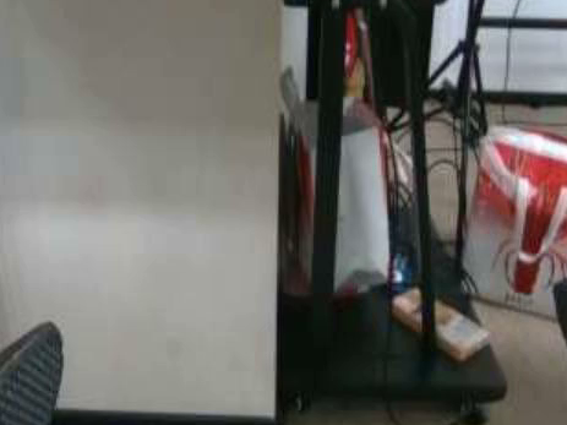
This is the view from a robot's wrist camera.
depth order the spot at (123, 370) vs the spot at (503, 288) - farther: the spot at (503, 288)
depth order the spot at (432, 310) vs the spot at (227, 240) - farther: the spot at (432, 310)
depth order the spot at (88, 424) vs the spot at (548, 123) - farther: the spot at (548, 123)
